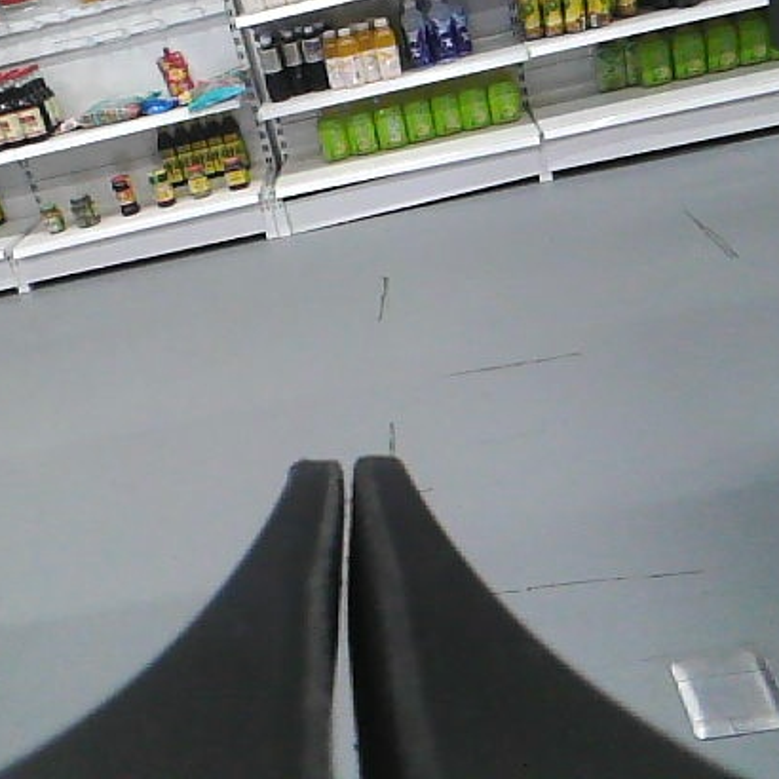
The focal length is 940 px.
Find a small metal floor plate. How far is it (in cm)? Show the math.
Pixel: (730, 694)
Edges: (683, 700), (776, 687)
Span in pixels = √((776 − 683)² + (700 − 687)²) = 94 px
True span ≈ 11.3 cm
Depth = focal length × true span / span in pixels = 940 × 11.3 / 94 = 113.0 cm
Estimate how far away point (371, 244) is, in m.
2.920
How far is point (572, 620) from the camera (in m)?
1.350
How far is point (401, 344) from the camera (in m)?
2.252
